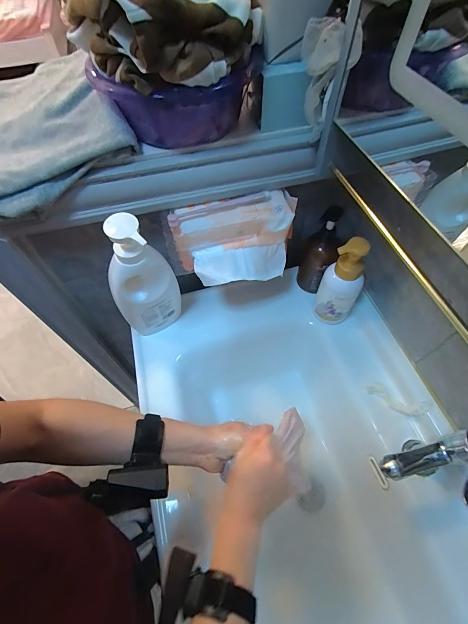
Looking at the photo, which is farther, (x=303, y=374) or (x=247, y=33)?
(x=303, y=374)

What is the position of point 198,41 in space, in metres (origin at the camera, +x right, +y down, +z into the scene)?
(-0.040, -0.300, 0.336)

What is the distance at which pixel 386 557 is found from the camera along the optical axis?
579 mm

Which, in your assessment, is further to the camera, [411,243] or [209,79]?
[411,243]

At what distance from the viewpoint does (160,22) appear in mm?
301

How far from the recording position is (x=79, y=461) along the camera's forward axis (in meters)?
0.375

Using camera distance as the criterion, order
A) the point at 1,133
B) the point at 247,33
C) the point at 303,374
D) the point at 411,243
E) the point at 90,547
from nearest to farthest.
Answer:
the point at 90,547, the point at 247,33, the point at 1,133, the point at 411,243, the point at 303,374

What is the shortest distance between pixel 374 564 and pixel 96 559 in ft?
1.816

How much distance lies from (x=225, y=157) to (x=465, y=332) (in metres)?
0.443

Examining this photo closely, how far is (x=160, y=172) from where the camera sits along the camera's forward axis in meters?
0.480

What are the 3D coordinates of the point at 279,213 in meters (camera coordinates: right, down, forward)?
(0.081, -0.176, 0.539)

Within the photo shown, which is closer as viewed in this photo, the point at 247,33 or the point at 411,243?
the point at 247,33

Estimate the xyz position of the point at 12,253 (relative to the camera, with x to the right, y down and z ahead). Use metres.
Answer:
(-0.389, -0.102, 0.530)

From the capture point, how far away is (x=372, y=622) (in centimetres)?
51.8

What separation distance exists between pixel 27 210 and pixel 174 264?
0.234 meters

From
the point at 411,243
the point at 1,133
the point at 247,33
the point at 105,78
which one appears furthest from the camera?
the point at 411,243

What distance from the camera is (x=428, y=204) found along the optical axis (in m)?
0.604

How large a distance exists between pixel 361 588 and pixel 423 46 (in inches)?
34.58

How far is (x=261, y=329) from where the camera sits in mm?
673

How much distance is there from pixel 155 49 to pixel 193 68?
0.044 metres

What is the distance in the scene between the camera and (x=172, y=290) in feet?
1.839

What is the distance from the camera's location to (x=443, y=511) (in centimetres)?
47.5

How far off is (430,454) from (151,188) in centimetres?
57.2
